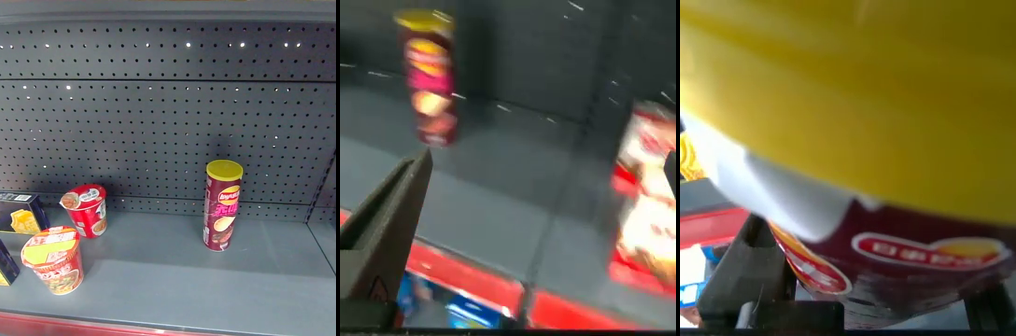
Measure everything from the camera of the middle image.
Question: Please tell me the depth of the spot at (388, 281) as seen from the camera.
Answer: It's 0.09 metres away.

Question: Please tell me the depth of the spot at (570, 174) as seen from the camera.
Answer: It's 0.50 metres away.

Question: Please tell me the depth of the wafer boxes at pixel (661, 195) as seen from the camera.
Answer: It's 0.28 metres away.

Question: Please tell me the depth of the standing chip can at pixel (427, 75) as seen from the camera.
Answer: It's 0.46 metres away.

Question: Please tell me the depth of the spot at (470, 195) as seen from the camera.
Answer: It's 0.46 metres away.

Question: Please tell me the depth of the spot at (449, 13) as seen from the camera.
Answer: It's 0.52 metres away.

